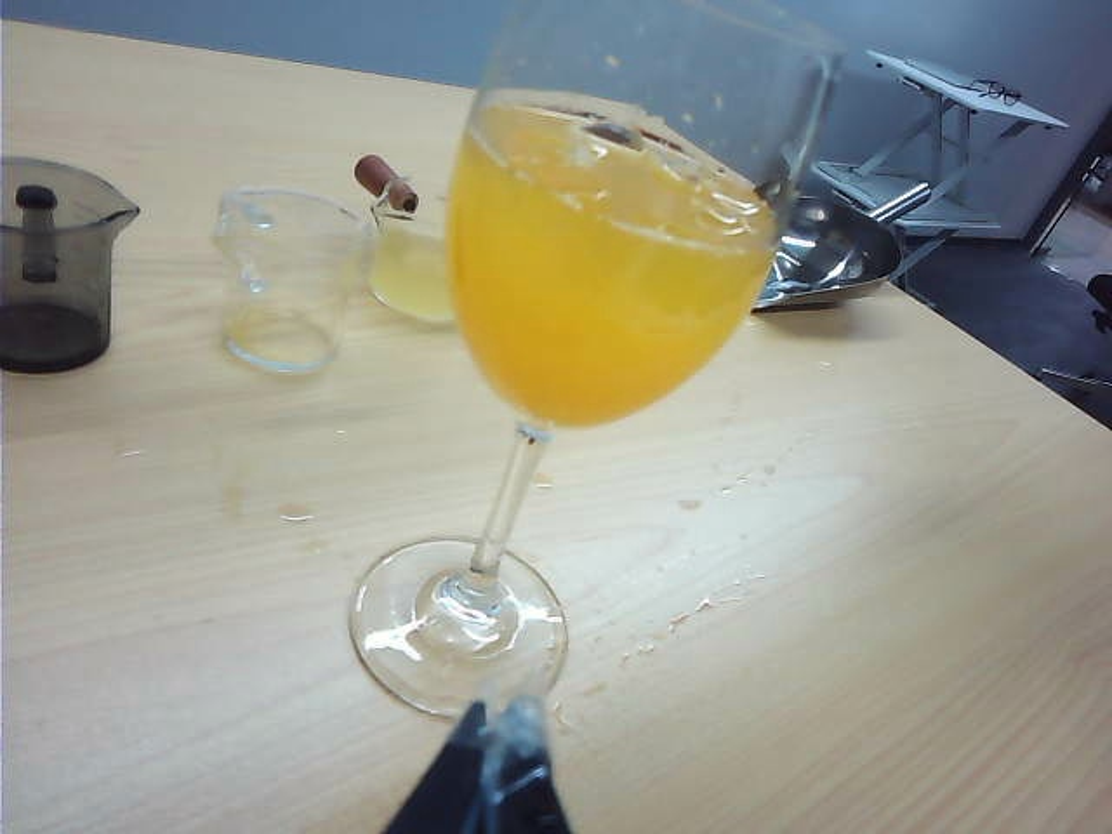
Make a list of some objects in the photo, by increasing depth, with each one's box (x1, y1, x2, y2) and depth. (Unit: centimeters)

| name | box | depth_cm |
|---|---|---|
| black transparent pitcher | [0, 158, 139, 372] | 31.0 |
| clear glass cup | [368, 205, 453, 325] | 40.9 |
| clear glass cup | [214, 188, 377, 374] | 41.7 |
| metal pan | [754, 182, 931, 309] | 66.2 |

